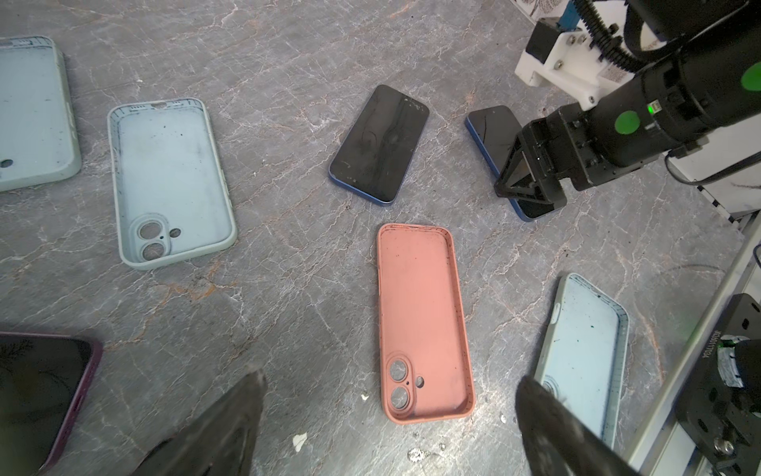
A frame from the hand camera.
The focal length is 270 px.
(1) Where would you grab the purple-cased phone, its left or right side, to pull it out toward the nearest side edge of the image?
Solution: left
(2) Suppose the lens faces north horizontally: is the purple-cased phone more to the east or west of the image centre?
Solution: west
